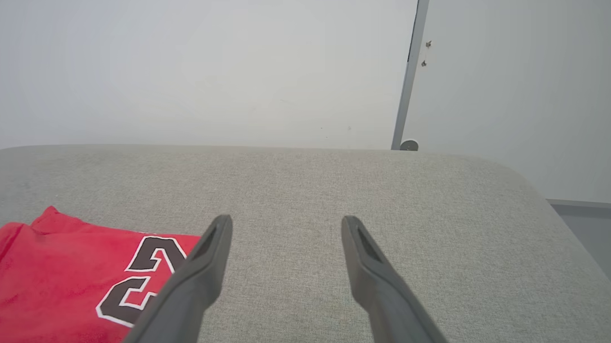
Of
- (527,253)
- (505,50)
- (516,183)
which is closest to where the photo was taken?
(527,253)

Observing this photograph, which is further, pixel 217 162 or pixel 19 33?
pixel 19 33

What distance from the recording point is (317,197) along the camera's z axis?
35.5 centimetres

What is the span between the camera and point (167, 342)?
0.194 feet

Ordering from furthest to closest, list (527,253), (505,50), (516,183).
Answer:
(505,50), (516,183), (527,253)

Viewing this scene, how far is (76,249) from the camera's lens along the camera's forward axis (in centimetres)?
25.0

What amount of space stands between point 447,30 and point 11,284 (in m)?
0.710

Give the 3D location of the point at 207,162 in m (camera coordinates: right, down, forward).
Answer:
(-0.154, -0.013, 0.427)

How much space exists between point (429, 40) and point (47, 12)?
2.623 feet

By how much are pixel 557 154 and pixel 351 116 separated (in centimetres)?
49.3

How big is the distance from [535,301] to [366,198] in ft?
0.597

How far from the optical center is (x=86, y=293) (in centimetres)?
21.3

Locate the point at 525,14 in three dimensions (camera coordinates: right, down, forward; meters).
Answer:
(0.393, -0.282, 0.518)

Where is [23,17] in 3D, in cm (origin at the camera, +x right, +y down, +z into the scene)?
(-62.8, -34.6, 55.0)

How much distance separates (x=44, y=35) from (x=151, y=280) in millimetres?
708

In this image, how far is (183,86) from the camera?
628 mm

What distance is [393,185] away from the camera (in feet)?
1.252

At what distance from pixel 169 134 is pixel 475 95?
0.720 metres

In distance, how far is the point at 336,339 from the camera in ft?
0.727

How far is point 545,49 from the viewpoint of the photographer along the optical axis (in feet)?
1.813

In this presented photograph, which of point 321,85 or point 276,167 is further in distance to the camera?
point 321,85

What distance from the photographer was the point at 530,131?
2.139ft

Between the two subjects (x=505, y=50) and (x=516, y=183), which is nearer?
(x=516, y=183)
